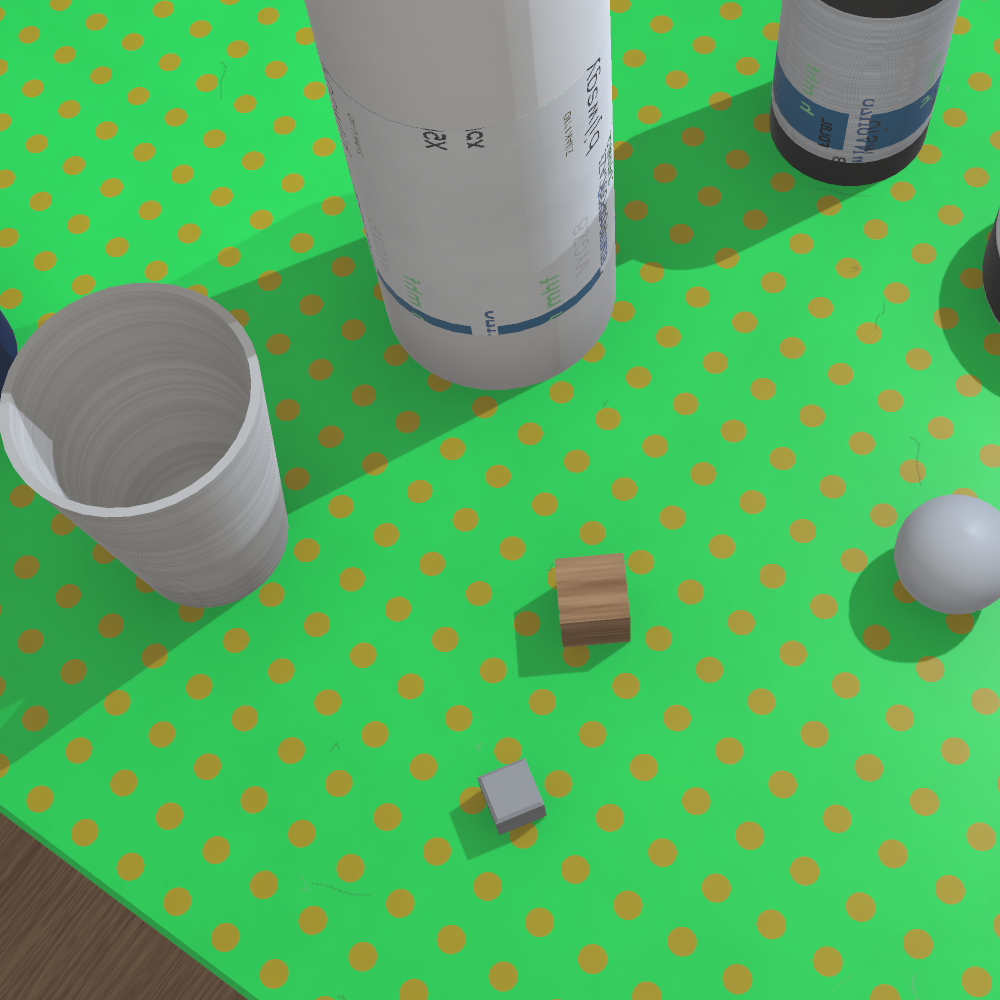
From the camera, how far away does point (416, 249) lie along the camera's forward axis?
53.7cm

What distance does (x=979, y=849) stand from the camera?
1.742 ft

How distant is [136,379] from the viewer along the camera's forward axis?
1.817 ft

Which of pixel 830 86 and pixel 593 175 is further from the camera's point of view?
pixel 830 86

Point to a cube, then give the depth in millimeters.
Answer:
(593, 600), 551 millimeters

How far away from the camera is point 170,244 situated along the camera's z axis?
65.2 cm

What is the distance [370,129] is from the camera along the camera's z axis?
487 mm

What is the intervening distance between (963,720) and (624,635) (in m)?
0.12

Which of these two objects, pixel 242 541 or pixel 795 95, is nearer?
pixel 242 541

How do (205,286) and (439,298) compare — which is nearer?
(439,298)

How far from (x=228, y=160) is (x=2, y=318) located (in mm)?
112

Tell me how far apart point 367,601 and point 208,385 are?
9.3 cm

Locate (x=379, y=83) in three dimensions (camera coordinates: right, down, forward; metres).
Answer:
(-0.033, -0.116, 0.462)

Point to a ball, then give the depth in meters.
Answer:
[951, 554], 0.533 meters

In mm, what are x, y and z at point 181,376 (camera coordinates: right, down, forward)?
(-107, -41, 556)

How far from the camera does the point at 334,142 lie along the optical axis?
2.186 feet

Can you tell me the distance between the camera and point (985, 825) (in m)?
0.53

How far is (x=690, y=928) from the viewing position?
0.53 meters

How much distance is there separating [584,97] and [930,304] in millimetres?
190
